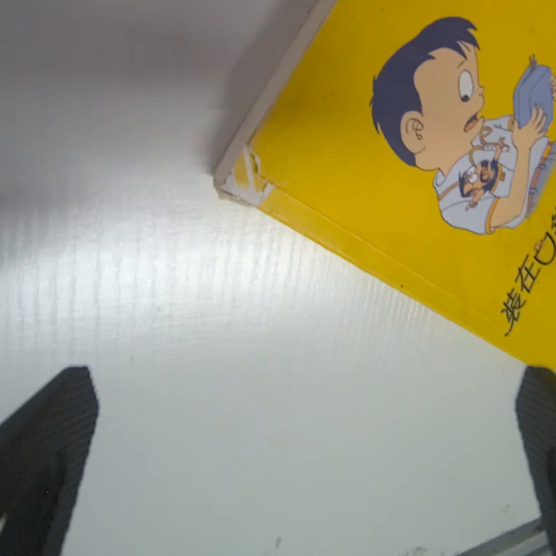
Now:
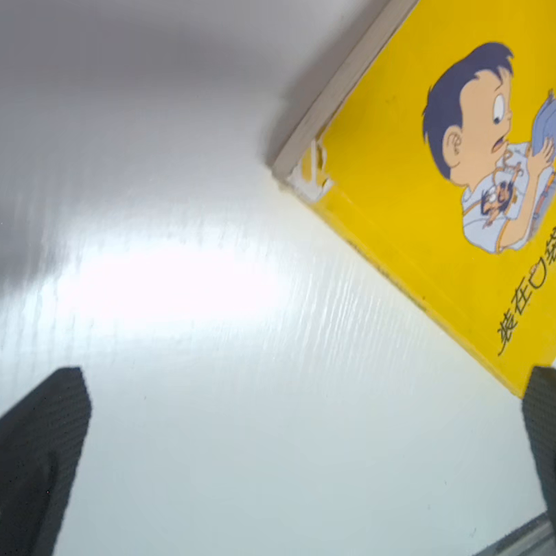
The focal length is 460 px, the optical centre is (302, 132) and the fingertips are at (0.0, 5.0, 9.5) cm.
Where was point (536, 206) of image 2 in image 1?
[532, 181]
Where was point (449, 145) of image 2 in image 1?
[409, 131]
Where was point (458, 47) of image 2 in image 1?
[403, 30]
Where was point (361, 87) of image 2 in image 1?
[289, 89]
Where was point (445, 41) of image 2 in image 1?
[385, 26]
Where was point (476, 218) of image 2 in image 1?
[455, 201]
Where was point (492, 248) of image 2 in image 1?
[481, 229]
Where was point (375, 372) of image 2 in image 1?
[364, 354]
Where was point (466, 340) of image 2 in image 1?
[462, 323]
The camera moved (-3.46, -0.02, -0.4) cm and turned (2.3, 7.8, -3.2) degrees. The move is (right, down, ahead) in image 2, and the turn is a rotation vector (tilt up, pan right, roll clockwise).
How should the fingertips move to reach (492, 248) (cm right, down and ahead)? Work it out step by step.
In image 1: (481, 229)
Lens distortion: small
Corrected for the turn = (481, 229) rotated by (-2.3, -7.8, 3.2) degrees = (408, 252)
Shift in x = 408 - 492 = -84 px
Pixels from centre = 408 - 302 = 106 px
Depth = (focal length * move right - pixels from centre * move ahead) / shift = (460 * (-3.46) - 106 * (-0.4)) / (-84) = (-1591.6 - (-42.4)) / (-84) = -1549.2 / (-84) = 18.4 cm
Right of the camera: about 7.6 cm
Down from the camera: about 4.4 cm
From the fingertips = (right, down, depth) - fingertips = (7.6, 4.4, 18.4) - (0.0, 5.0, 9.5) = (7.6, -0.6, 8.9) cm
If I closed now, would that point be between the fingertips? no
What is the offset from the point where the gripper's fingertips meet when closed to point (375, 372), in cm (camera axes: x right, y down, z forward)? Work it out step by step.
In image 1: (364, 354)
Lens distortion: small
Corrected for the turn = (364, 354) rotated by (-2.3, -7.8, 3.2) degrees = (289, 377)
Shift in x = 289 - 375 = -86 px
Pixels from centre = 289 - 302 = -13 px
Depth = (focal length * move right - pixels from centre * move ahead) / shift = (460 * (-3.46) - (-13) * (-0.4)) / (-86) = (-1591.6 - 5.2) / (-86) = -1596.8 / (-86) = 18.6 cm
Right of the camera: about 3.0 cm
Down from the camera: about 9.1 cm
From the fingertips = (right, down, depth) - fingertips = (3.0, 9.1, 18.6) - (0.0, 5.0, 9.5) = (3.0, 4.1, 9.1) cm
If I closed now, would that point be between the fingertips? no
